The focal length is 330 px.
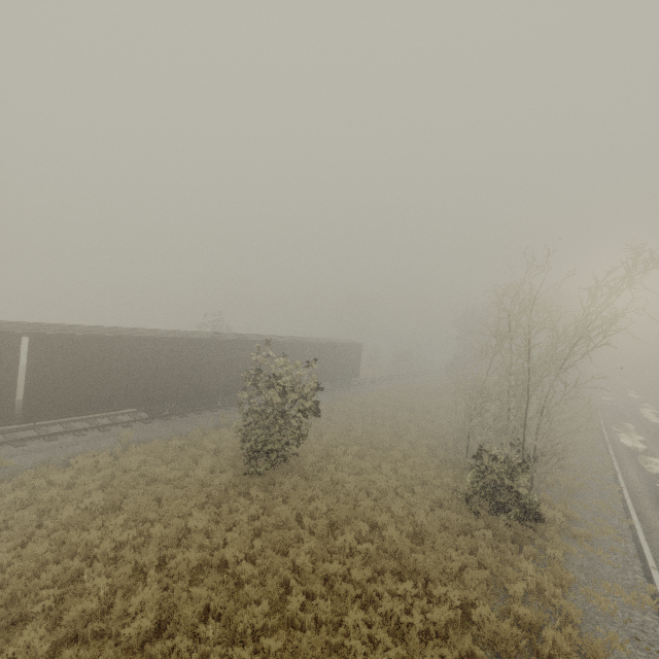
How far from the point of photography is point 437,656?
21.9 feet

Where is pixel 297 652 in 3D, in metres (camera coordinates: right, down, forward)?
(-0.66, 6.54, 6.68)

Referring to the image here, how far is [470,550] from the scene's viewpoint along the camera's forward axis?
423 inches

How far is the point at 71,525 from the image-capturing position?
376 inches

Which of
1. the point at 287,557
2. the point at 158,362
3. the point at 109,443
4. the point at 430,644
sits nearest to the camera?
the point at 430,644

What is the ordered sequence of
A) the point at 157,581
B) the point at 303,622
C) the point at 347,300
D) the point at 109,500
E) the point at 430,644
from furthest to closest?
1. the point at 347,300
2. the point at 109,500
3. the point at 157,581
4. the point at 303,622
5. the point at 430,644

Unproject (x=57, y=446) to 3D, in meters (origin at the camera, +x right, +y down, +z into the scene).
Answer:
(-11.69, 5.02, 14.14)

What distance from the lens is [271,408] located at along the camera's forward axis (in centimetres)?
1306

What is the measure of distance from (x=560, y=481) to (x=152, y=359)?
21.7 meters

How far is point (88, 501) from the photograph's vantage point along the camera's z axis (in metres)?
10.5

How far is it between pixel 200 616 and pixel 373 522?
591cm

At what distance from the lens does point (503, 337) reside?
49.7 ft

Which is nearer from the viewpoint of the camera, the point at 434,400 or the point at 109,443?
the point at 109,443

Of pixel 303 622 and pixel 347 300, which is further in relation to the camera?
pixel 347 300

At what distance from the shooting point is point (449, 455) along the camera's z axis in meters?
18.2

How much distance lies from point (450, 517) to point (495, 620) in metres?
4.56

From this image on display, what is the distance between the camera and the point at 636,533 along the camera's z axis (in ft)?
41.0

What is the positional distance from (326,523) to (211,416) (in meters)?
11.7

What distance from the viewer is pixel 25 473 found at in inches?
479

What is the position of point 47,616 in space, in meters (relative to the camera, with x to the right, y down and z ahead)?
(-6.16, 6.27, 7.21)

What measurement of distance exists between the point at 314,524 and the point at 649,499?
1612 centimetres

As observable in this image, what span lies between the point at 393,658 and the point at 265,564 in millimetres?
3945

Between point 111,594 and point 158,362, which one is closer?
point 111,594
